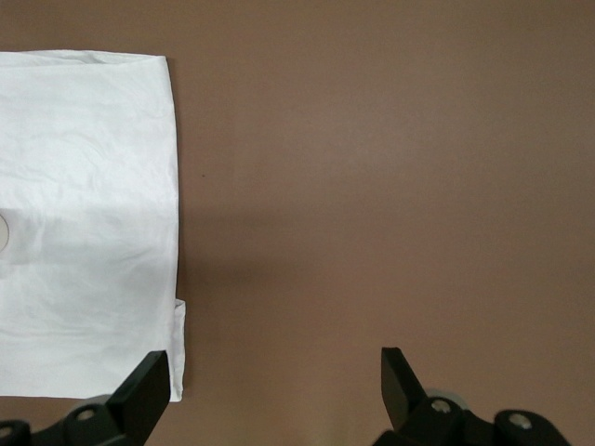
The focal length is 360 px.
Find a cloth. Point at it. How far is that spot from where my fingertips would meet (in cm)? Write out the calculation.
Where the fingertips would meet: pixel (276, 355), depth ≈ 16.4 cm
Cloth: pixel (89, 304), depth ≈ 62.0 cm
Ahead = object depth − fingertip depth = 62.0 − 16.4 = 45.6 cm
Right of the fingertips ≈ -35.4 cm
Down from the fingertips ≈ 7.9 cm
Total distance = √(ahead² + right² + down²) = √(45.6² + (-35.4)² + 7.9²) = 58.3 cm
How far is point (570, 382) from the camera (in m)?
0.648
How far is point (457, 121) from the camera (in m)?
0.588
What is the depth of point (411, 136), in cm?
59.2
